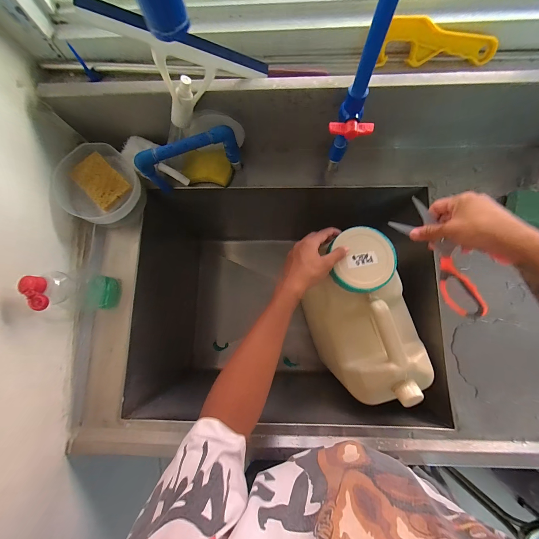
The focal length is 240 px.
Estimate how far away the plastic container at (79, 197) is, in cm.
48.1
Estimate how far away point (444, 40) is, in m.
0.373
